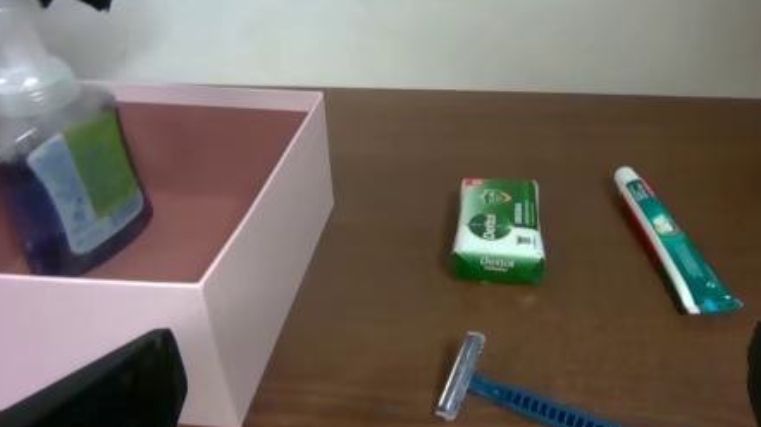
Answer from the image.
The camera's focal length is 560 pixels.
Between the green soap pack and the toothpaste tube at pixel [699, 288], which has the smaller pixel column number, counting from the image's left edge: the toothpaste tube or the green soap pack?
Answer:
the green soap pack
Which way should the camera pan to push the green soap pack further from the centre of the view, left or right?
Answer:
left
Suppose you trimmed away the left half of the picture. Would most of the toothpaste tube remain?
Answer:
yes
